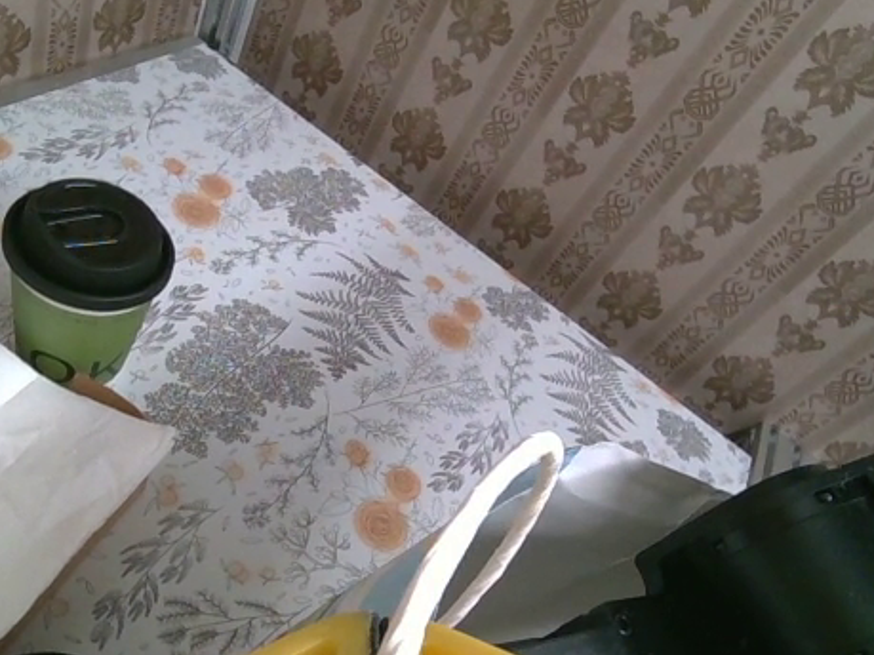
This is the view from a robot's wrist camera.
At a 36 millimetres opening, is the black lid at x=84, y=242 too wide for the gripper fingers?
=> Yes.
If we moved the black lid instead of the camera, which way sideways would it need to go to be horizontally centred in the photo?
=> Right.
